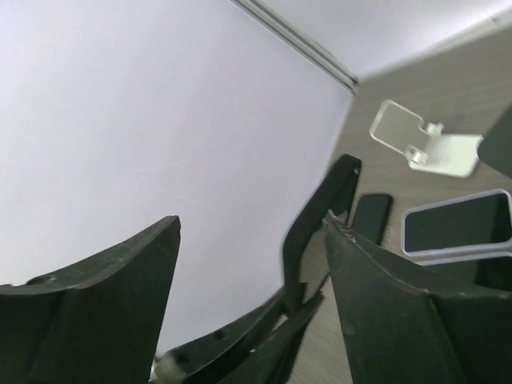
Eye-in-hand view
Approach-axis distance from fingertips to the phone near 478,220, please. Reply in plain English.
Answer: 15.0 cm from the fingertips.
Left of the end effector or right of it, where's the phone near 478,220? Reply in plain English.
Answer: right
